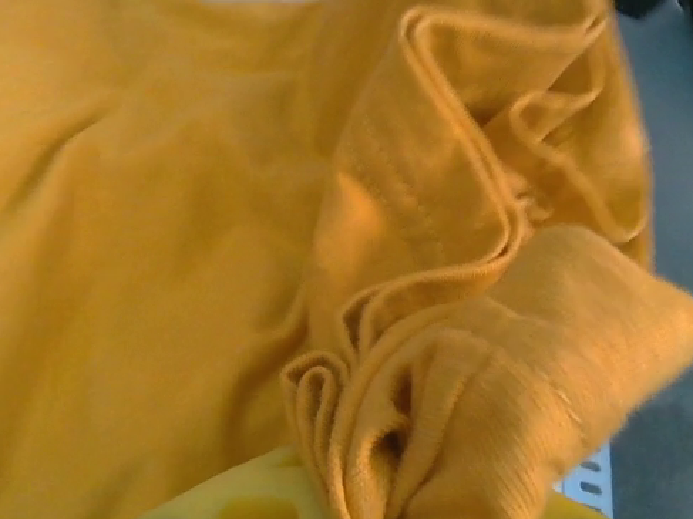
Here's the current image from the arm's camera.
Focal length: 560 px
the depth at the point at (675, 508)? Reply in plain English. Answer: The camera sees the point at (675, 508) at a depth of 31.4 cm.
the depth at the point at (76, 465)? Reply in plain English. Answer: The camera sees the point at (76, 465) at a depth of 16.0 cm.
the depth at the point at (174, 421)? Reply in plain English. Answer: The camera sees the point at (174, 421) at a depth of 17.2 cm.
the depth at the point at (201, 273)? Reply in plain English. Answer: The camera sees the point at (201, 273) at a depth of 19.4 cm.
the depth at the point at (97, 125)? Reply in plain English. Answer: The camera sees the point at (97, 125) at a depth of 19.6 cm.
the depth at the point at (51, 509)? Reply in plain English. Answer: The camera sees the point at (51, 509) at a depth of 15.3 cm.
